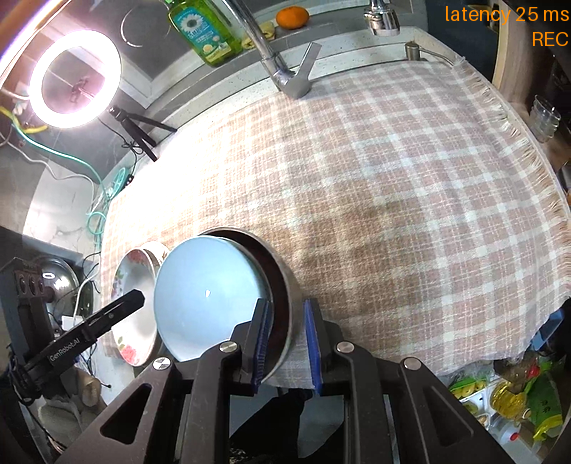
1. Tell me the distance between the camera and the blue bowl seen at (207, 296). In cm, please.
14.4cm
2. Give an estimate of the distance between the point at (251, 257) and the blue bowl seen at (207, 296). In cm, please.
4.2cm
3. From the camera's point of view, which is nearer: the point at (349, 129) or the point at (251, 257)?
the point at (251, 257)
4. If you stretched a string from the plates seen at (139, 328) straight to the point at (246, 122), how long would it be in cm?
39.1cm
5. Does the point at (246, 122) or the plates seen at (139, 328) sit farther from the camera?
the point at (246, 122)
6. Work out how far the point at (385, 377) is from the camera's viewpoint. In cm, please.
6.2cm
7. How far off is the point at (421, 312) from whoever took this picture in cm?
17.4cm
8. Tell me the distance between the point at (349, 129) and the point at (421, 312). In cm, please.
23.1cm
